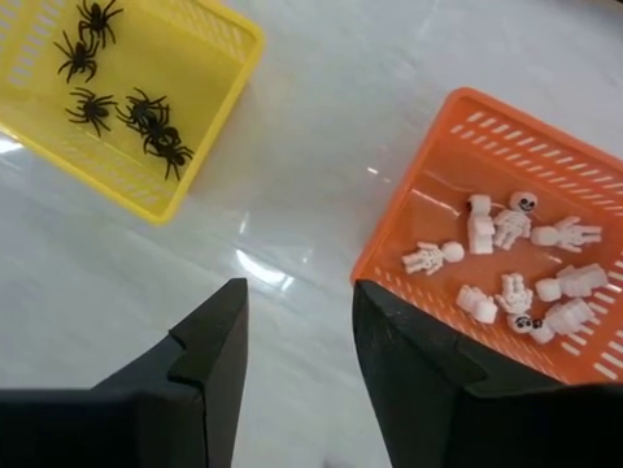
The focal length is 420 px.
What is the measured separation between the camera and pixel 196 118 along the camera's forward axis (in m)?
0.26

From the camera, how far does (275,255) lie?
0.902 feet

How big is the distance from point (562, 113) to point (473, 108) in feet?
0.28

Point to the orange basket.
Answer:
(427, 169)

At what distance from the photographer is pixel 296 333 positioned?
0.28 m

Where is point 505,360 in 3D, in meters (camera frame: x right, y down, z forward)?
(0.031, 0.020, 0.070)

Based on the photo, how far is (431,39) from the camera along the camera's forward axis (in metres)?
0.26

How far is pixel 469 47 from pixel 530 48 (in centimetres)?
3.5

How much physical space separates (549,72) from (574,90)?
0.02 meters

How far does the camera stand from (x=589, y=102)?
0.860 ft

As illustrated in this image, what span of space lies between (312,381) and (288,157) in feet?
0.49

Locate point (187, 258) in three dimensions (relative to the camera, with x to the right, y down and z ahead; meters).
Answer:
(-0.083, 0.016, 0.276)

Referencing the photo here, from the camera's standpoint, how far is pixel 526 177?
262 mm

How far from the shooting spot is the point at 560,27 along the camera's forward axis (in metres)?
0.26

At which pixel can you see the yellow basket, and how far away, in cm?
(204,79), 25.6 cm

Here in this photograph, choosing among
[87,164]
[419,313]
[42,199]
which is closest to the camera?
[419,313]

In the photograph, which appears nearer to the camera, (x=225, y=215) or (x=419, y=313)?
(x=419, y=313)

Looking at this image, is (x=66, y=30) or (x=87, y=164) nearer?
(x=87, y=164)

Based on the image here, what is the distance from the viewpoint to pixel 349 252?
0.900 feet
